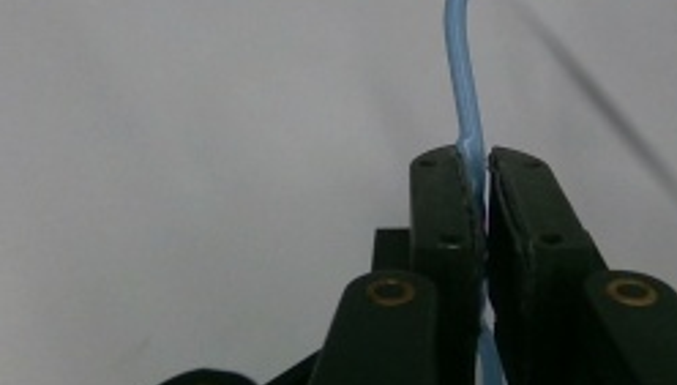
the spot at pixel (651, 64) distance from lens (centimeters): 13.4
Distance (the spot at pixel (615, 260), the spot at pixel (470, 309)) (centimeters): 7.0
closer to viewer the spot at pixel (17, 345) vs the spot at pixel (470, 309): spot at pixel (470, 309)
depth at the spot at pixel (217, 222) (centimeters): 14.3
